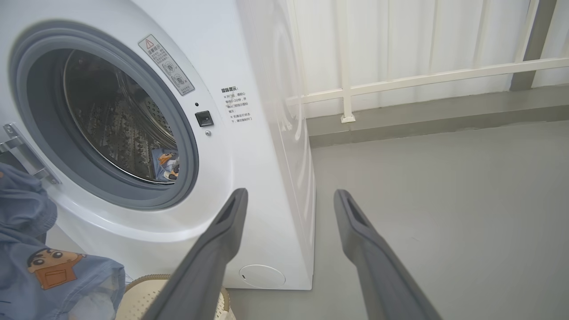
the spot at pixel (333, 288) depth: 49.9cm
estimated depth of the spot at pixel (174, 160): 51.8cm
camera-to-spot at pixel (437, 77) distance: 91.0cm
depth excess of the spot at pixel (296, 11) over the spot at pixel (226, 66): 58.3cm
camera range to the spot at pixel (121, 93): 61.6cm
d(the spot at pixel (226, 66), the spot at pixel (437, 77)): 100.0cm
